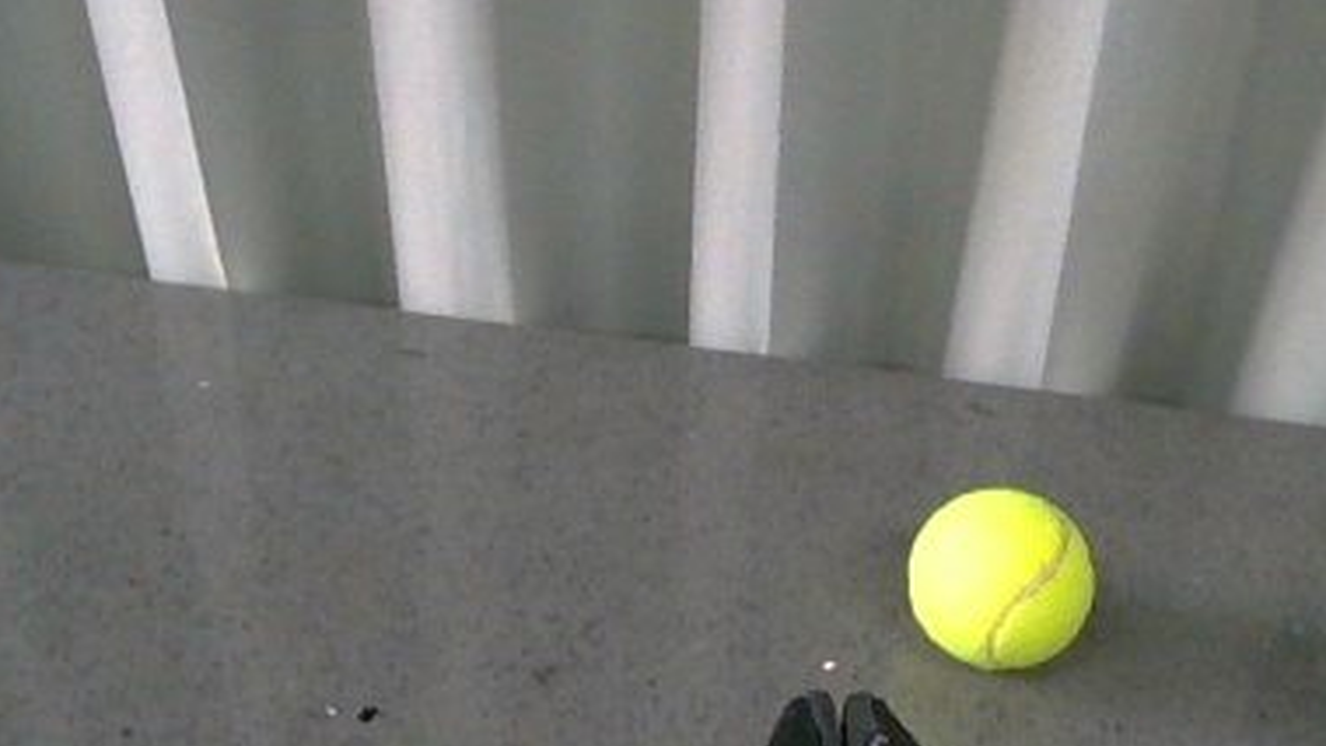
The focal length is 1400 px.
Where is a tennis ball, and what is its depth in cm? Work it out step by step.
Pixel: (995, 562)
Opposite edges: (907, 577), (1093, 577)
Size in the image = 1093 - 907 = 186 px
Physical size ≈ 6.6 cm
Distance from the camera = focal length * physical size / size in the image = 1400 * 6.6 / 186 = 49.7 cm
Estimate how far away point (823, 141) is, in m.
0.641
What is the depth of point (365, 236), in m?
0.732
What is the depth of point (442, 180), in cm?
68.8
